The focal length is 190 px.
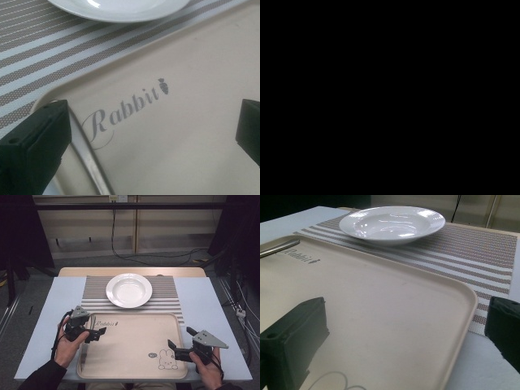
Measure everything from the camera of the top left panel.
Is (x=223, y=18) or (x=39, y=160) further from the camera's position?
(x=223, y=18)

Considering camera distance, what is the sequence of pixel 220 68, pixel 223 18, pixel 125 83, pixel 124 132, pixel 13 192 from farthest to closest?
1. pixel 223 18
2. pixel 220 68
3. pixel 125 83
4. pixel 124 132
5. pixel 13 192

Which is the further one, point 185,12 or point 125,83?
point 185,12

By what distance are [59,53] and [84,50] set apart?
2.7 centimetres

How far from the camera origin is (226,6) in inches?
11.53

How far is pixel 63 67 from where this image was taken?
20.2 cm

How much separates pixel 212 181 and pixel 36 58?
204mm

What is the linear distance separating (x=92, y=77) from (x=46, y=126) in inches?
4.78

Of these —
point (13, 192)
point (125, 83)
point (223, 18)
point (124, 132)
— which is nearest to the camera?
point (13, 192)

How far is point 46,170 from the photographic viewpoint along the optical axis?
7.0cm

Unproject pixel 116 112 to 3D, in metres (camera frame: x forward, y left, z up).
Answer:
(0.175, 0.012, -0.014)

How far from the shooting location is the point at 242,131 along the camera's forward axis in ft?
0.29

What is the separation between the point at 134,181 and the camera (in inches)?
5.73

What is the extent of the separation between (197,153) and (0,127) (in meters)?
0.17

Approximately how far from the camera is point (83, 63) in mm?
207

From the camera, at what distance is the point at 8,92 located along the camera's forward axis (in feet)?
0.59

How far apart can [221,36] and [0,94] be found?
259 mm

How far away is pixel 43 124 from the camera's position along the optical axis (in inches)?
2.76

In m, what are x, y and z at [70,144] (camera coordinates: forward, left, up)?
(0.156, 0.047, -0.038)

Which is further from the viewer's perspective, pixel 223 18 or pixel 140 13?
pixel 223 18

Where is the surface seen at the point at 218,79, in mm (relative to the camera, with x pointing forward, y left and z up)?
(207, -96, 19)

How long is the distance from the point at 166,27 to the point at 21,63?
17.9 cm

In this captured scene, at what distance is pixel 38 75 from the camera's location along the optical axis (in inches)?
7.64
